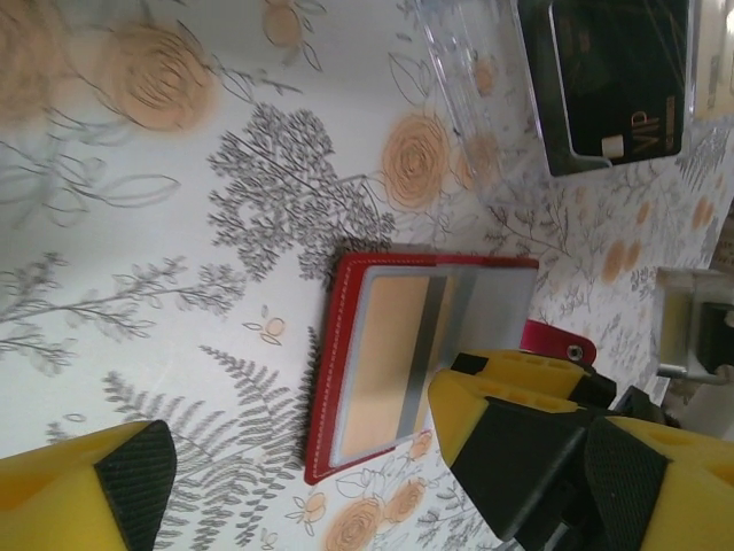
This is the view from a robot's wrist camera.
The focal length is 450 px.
Operator: Tell me the distance from the camera to the dark card at column 619, row 80. Roughly is fine.
Robot: 18cm
Operator: Which is further off, the point at column 116, row 285 or the point at column 688, row 309?
Robot: the point at column 688, row 309
Operator: Find out if the point at column 654, row 99 is farther than 26cm from the camera
Robot: no
Operator: Depth to the holder at column 333, row 367, please. Roughly is fine.
Robot: 18cm
Operator: How far does the point at column 217, row 94 lie from the point of view of this shot? Roughly is fine.
Robot: 13cm
Operator: Tell me which of the point at column 365, row 521 and the point at column 685, row 88 is more distant from the lens.
Robot: the point at column 365, row 521
Operator: How far is the point at column 226, row 501 from where the picture was taken? Roughly is fine.
Robot: 18cm
